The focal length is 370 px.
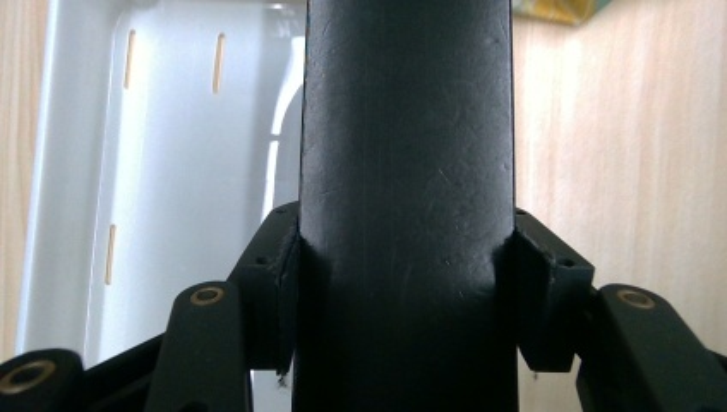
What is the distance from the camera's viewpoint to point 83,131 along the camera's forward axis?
209mm

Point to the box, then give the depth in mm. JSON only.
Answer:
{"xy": [408, 172], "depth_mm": 83}

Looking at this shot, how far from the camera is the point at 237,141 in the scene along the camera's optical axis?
21.4 cm

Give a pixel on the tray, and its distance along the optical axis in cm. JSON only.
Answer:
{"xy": [172, 155], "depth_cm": 21.7}

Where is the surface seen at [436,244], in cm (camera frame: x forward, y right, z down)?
(8.1, 1.6, 0.8)

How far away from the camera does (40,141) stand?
7.55 inches

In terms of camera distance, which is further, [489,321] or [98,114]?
[98,114]

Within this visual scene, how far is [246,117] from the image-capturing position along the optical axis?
21.3cm

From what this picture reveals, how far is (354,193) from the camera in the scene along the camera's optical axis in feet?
0.273

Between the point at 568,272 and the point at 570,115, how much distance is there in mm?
164

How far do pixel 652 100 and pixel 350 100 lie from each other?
196mm

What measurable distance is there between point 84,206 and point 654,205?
1.045 feet

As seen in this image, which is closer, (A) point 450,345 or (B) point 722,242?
(A) point 450,345

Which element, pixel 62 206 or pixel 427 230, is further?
pixel 62 206

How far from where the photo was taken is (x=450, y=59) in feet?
0.284

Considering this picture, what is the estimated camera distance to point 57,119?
0.196 m

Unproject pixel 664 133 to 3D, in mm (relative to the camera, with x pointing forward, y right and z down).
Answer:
(197, 161, -39)

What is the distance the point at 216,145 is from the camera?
0.215 meters

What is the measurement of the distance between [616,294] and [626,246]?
6.45 inches
